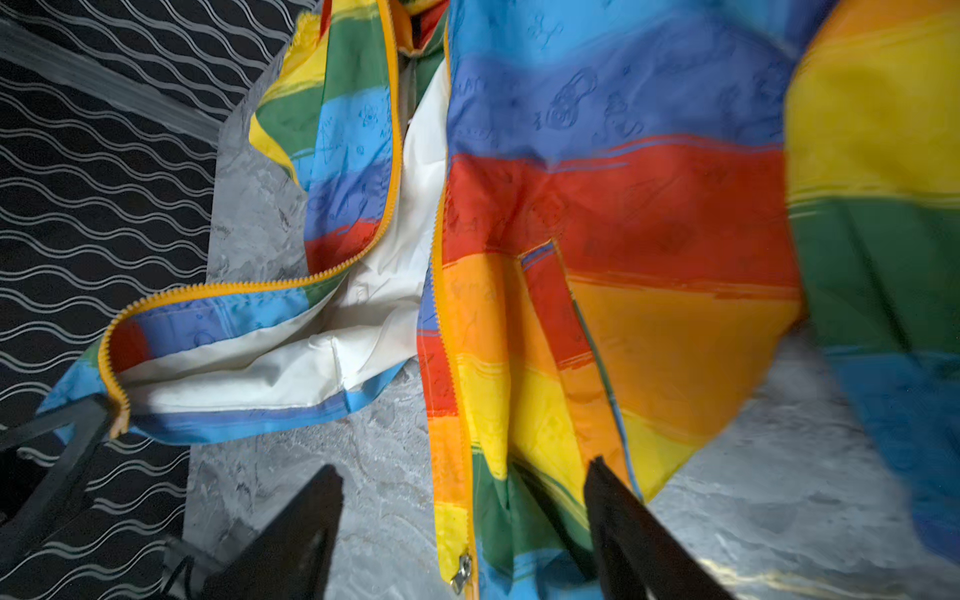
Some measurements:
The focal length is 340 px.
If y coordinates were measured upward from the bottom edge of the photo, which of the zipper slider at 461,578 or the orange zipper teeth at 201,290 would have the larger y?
the orange zipper teeth

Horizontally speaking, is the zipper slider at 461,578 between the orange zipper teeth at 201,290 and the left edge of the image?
no

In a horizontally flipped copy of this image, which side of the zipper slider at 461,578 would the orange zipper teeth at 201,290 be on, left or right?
right

